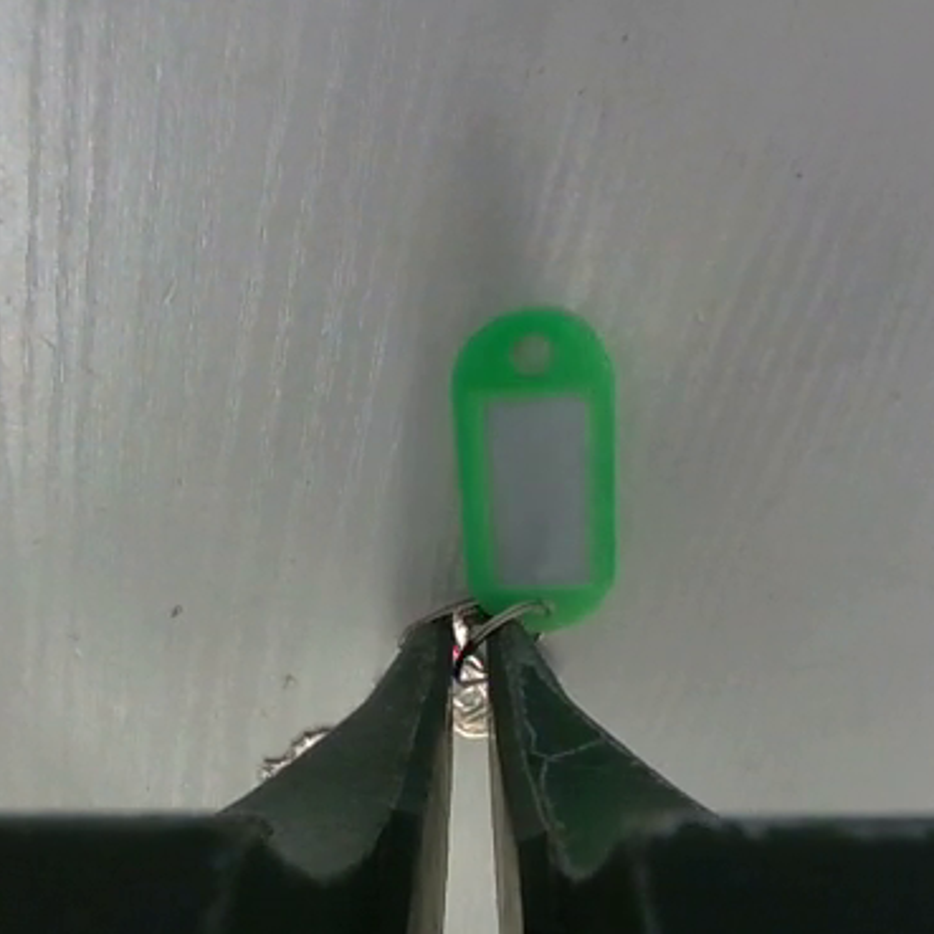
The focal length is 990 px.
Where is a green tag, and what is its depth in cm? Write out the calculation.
Pixel: (530, 386)
Opposite edges: (460, 470), (614, 468)
Size in pixels = √((614 − 460)² + (470 − 468)²) = 154 px
True size ≈ 2.2 cm
Distance = focal length × true size / size in pixels = 990 × 2.2 / 154 = 14.1 cm
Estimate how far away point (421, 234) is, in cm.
12.3
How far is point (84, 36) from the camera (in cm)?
10.8
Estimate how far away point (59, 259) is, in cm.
11.9
